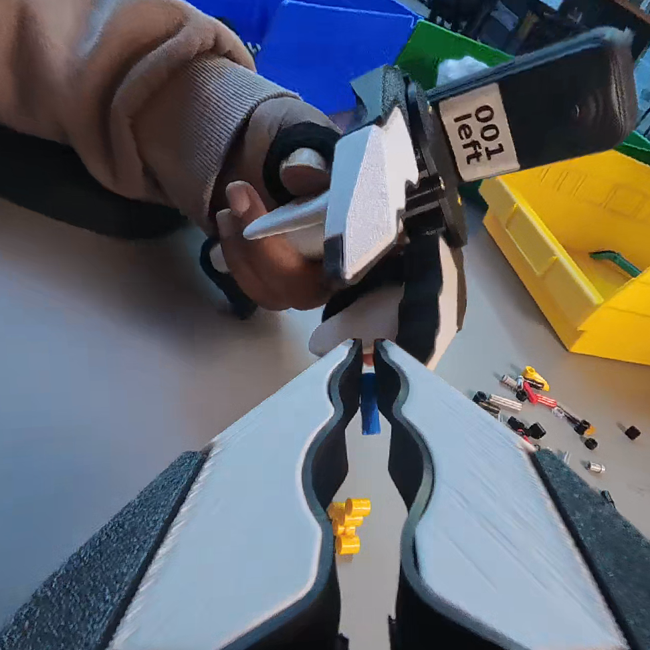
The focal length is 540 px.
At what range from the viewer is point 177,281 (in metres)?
0.309

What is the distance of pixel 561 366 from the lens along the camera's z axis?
0.392 meters

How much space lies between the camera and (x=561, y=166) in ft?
1.727

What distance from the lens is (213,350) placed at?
277 millimetres

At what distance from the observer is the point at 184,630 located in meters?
0.063

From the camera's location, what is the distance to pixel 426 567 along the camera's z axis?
0.069 meters

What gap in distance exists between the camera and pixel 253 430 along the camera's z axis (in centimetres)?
10.0

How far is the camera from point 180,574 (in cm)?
7.1

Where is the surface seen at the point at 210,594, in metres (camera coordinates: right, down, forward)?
(-0.015, 0.036, 0.068)

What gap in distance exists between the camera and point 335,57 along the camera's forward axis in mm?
533

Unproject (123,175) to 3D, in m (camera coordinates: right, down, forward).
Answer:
(-0.102, -0.073, 0.306)

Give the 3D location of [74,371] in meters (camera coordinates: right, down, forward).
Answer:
(-0.104, 0.023, 0.239)
